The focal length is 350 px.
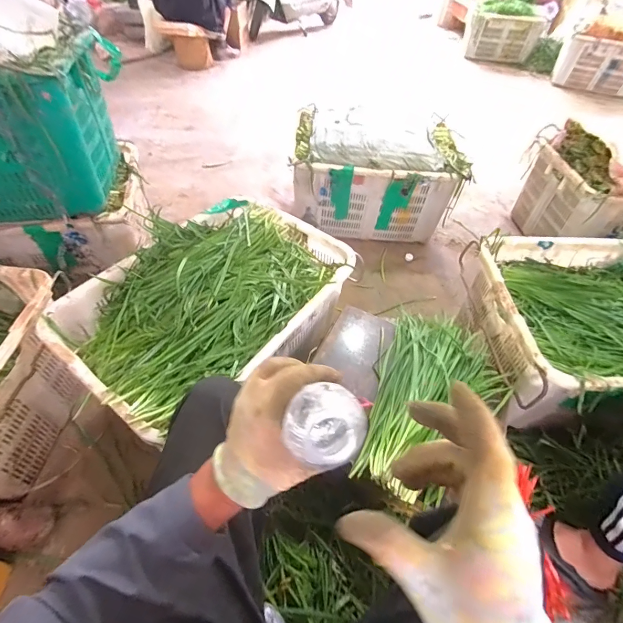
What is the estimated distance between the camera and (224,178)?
1.950m

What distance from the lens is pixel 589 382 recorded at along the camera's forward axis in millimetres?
720

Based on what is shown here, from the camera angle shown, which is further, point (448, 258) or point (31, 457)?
point (448, 258)

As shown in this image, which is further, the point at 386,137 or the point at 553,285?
the point at 386,137

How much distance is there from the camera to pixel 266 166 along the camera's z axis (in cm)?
204.5

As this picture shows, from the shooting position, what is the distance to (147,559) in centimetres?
31.4

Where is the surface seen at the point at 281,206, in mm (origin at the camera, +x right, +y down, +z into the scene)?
(-152, -533, 1738)

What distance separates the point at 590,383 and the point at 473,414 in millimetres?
709

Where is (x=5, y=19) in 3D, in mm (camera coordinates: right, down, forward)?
(-808, -773, 904)

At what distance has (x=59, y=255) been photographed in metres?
1.020

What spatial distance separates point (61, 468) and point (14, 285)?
490 millimetres

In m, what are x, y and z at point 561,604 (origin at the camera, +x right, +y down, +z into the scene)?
(0.519, 0.607, 0.735)

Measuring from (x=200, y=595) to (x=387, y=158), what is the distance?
51.15 inches

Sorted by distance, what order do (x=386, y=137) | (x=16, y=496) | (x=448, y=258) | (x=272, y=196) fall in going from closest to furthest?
(x=16, y=496) < (x=386, y=137) < (x=448, y=258) < (x=272, y=196)

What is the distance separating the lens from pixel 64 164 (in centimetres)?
87.2

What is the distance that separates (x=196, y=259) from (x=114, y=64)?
0.681m

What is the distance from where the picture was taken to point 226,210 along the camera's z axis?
1.088m

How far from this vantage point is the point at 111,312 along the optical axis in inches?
35.44

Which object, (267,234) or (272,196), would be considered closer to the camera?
(267,234)

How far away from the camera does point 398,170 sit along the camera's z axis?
1.249 metres

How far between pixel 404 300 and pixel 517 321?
0.545 m

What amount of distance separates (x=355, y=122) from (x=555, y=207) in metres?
0.869

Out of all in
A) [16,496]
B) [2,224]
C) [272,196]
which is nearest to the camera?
[16,496]
